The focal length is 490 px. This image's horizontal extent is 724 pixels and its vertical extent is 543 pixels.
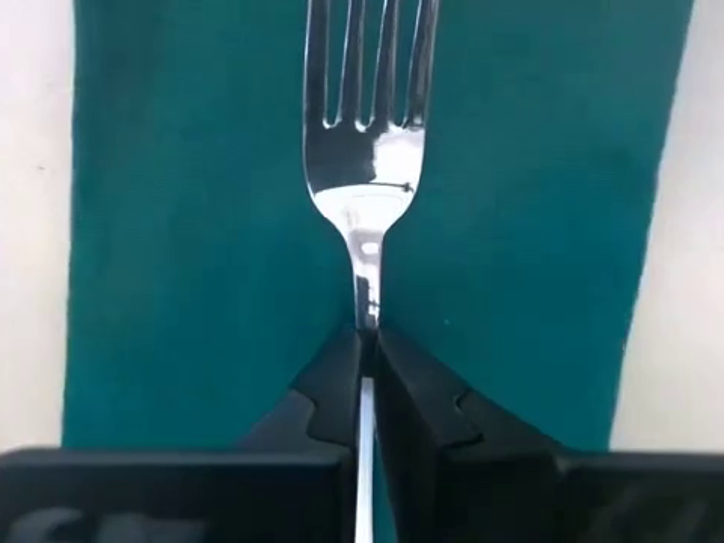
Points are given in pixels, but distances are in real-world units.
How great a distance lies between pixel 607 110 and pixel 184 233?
9.5 centimetres

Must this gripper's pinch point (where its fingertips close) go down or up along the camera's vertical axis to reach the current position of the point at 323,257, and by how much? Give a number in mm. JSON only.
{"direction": "up", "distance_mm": 21}

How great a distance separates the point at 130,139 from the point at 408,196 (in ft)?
0.197

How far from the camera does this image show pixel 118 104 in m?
0.099

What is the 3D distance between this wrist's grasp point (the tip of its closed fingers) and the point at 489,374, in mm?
29

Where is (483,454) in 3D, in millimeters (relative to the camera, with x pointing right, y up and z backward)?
(14, -21, -58)

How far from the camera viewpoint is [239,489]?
34 millimetres

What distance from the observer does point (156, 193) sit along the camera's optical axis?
10.2 centimetres

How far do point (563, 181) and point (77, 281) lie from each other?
11.0 centimetres

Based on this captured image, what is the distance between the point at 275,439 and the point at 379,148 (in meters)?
0.064

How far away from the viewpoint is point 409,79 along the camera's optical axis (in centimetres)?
10.0

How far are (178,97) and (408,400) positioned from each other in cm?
7.6

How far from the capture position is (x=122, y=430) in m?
0.112

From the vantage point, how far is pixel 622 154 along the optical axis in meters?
0.111

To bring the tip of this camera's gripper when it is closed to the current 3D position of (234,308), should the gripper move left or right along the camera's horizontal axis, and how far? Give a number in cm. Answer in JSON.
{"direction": "left", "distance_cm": 3.0}

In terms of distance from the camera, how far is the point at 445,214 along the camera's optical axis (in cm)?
10.6

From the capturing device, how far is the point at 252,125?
0.101 meters

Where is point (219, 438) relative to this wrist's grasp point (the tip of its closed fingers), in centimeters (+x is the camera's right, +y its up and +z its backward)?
(-3.5, -2.1, -0.5)

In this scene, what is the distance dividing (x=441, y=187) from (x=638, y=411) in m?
0.073

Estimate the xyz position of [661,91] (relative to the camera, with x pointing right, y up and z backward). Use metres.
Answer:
(0.064, 0.039, -0.110)

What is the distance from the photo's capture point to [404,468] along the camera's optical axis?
0.268 ft

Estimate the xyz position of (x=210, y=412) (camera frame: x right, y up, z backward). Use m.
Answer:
(-0.036, -0.033, -0.112)
